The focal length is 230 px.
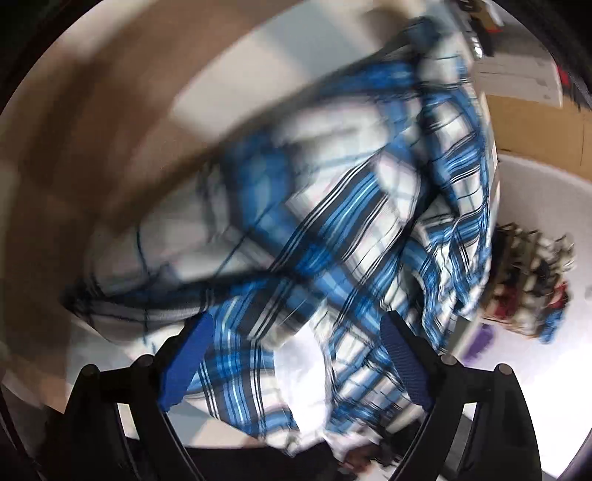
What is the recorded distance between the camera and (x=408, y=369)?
2.76 inches
